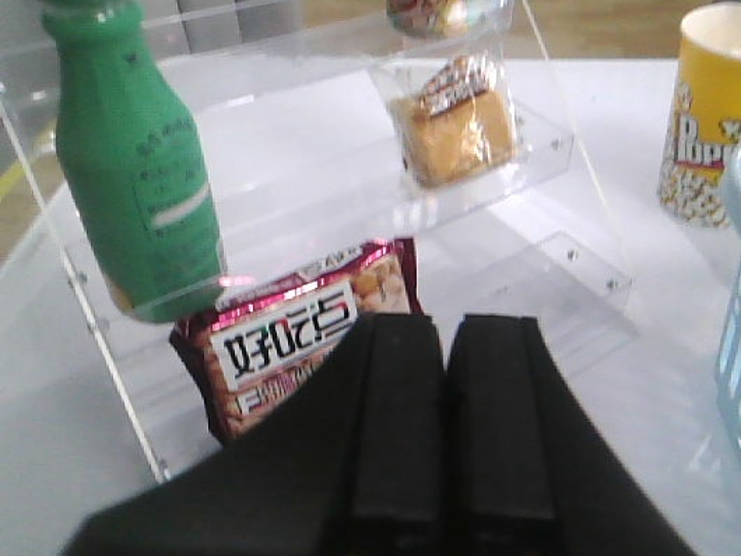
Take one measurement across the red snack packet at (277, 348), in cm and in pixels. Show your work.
Physical size ≈ 13.1 cm
Opposite edges: (197, 384), (414, 287)
Apparent size = √((414 − 197)² + (384 − 287)²) = 238 px
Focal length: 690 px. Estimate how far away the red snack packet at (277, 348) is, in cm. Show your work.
Distance from the camera = focal length × physical size / apparent size = 690 × 13.1 / 238 = 38.0 cm
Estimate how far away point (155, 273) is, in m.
0.363
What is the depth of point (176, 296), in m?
0.371
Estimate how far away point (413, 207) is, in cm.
45.2
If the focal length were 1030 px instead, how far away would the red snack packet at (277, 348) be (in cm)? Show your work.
Distance from the camera = focal length × physical size / apparent size = 1030 × 13.1 / 238 = 56.7 cm
